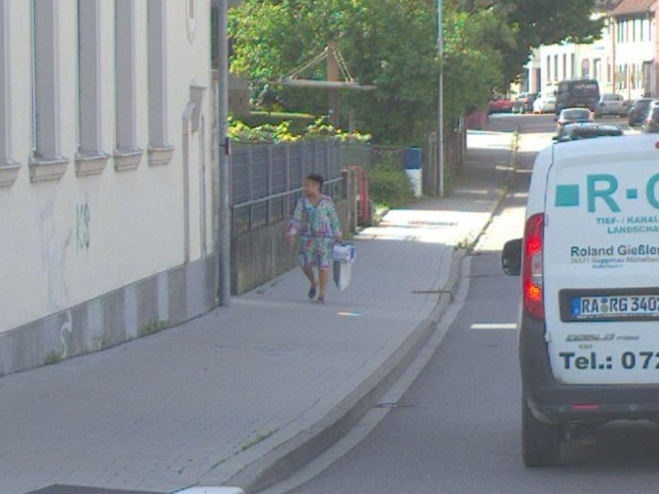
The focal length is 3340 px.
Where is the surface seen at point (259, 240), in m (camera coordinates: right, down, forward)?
(-0.89, -0.08, 42.40)

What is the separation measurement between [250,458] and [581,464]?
182cm

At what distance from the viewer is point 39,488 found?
16729 mm

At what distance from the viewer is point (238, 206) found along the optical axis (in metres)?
39.0

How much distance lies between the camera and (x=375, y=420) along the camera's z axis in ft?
73.4

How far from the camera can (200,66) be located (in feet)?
118

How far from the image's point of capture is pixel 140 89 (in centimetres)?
3173

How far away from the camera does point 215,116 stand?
37.1 meters

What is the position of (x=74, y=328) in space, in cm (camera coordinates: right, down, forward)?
(-211, 67, 2763)

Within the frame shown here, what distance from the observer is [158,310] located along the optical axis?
32.6 m

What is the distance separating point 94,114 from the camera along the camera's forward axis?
1138 inches

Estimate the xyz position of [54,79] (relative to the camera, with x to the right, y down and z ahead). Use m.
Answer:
(-2.22, -1.34, 26.83)

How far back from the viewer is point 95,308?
94.9 ft
